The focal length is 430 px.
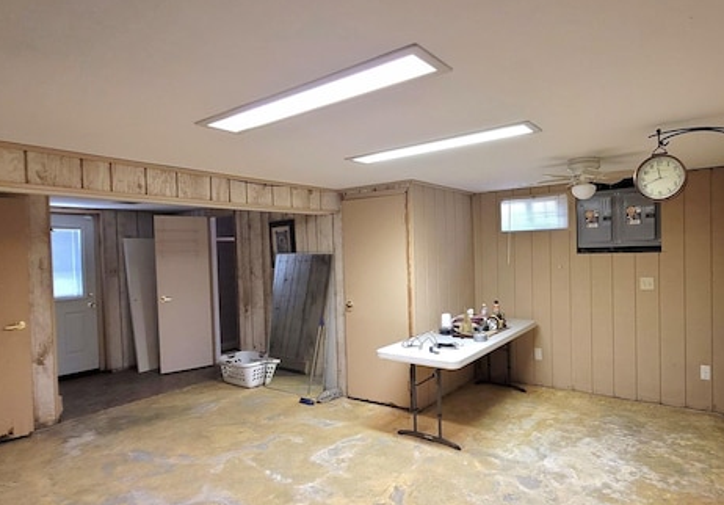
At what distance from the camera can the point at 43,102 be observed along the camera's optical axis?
2.03 meters

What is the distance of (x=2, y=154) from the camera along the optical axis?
2.80 metres

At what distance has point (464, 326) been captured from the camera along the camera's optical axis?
4113mm

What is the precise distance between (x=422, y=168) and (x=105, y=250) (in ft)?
16.1

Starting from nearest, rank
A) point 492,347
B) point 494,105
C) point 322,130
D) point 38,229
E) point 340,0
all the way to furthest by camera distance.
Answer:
point 340,0
point 494,105
point 322,130
point 492,347
point 38,229

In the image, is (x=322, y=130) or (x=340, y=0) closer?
(x=340, y=0)

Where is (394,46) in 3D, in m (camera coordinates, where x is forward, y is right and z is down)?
(1.36, 0.11, -0.68)

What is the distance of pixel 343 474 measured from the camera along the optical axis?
10.1 ft

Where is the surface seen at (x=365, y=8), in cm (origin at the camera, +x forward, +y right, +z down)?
(114, 2, -67)

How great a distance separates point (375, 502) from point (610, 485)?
5.03ft

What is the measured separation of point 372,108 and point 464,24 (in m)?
0.82

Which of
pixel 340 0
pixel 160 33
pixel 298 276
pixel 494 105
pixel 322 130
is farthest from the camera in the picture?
pixel 298 276

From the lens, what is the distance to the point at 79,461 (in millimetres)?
3620

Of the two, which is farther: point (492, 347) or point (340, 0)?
point (492, 347)

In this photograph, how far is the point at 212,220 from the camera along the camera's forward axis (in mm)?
6470

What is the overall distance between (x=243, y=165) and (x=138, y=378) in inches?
154

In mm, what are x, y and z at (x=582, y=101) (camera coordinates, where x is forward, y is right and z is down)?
(1847, 1042, -714)

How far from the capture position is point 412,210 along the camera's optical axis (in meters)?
4.27

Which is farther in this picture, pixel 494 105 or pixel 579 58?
pixel 494 105

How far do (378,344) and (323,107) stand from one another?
3.04 metres

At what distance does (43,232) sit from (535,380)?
5308mm

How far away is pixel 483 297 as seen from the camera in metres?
5.16

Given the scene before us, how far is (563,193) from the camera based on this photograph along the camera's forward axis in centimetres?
439
